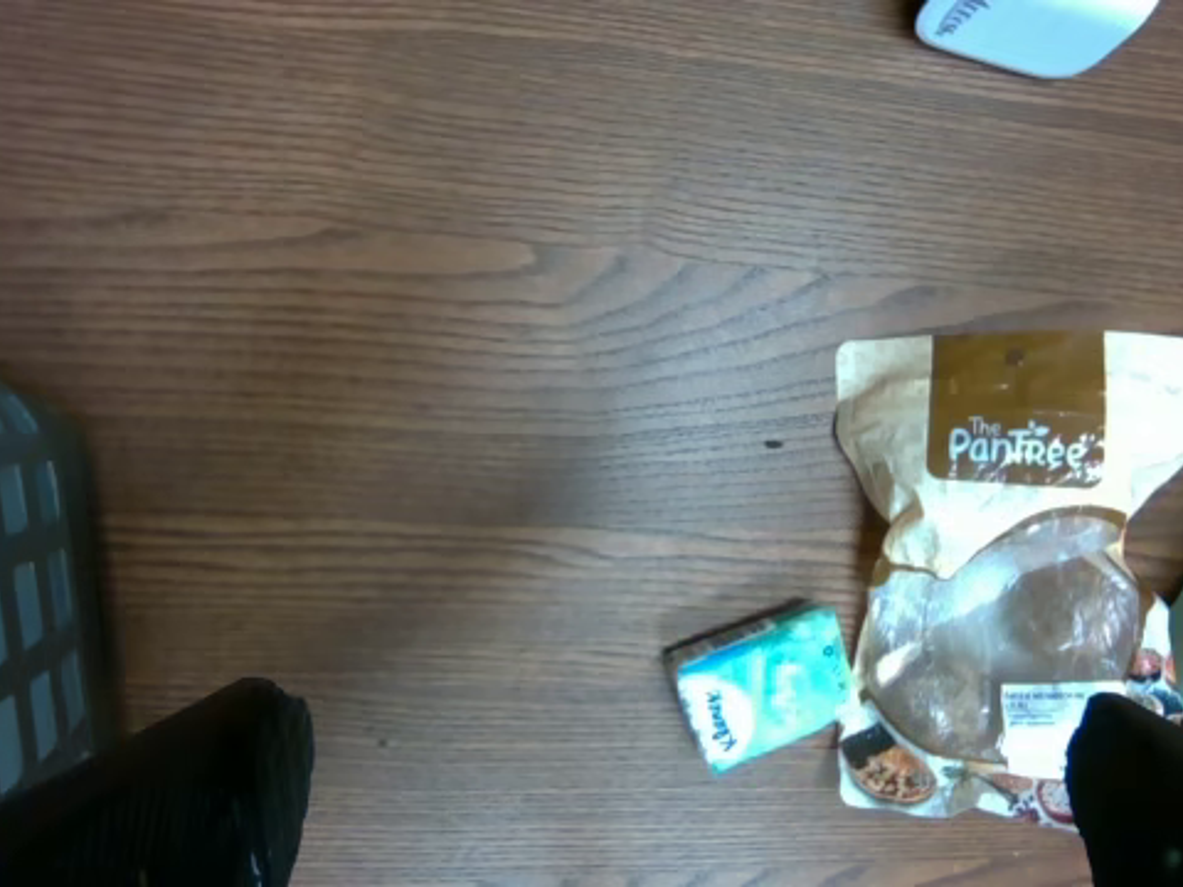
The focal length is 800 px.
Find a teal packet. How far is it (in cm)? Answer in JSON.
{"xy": [762, 678], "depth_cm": 34.7}
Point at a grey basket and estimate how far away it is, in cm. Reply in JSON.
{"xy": [1, 713], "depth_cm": 23.3}
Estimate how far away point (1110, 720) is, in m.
0.088
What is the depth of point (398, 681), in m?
0.348
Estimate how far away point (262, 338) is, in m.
0.330
